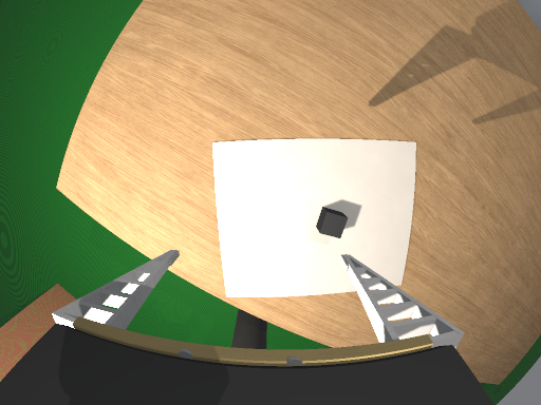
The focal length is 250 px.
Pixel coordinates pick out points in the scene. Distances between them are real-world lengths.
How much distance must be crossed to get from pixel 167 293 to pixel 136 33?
1.096 meters

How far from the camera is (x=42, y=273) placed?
3.539 feet

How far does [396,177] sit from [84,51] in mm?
1410

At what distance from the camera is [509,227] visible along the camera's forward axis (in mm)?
378

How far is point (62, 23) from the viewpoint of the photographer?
0.763m

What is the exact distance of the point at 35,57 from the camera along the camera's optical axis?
794 mm

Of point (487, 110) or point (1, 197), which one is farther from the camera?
point (1, 197)

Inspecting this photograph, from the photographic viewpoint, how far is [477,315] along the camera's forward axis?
0.428 m

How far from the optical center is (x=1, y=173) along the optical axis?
3.071 feet

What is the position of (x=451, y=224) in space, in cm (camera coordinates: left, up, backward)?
(-33.7, -4.0, -37.4)

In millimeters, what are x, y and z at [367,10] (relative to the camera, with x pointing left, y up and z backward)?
(-158, 315, -297)

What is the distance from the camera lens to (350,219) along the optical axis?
0.368m

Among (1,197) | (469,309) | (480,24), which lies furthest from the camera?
(1,197)

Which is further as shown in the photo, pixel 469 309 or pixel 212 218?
pixel 469 309

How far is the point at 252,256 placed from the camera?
1.250ft

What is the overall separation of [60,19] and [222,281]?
5.420 ft

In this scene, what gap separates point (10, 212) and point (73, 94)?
0.985 metres

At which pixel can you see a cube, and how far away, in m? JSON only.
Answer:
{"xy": [331, 223], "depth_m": 0.336}
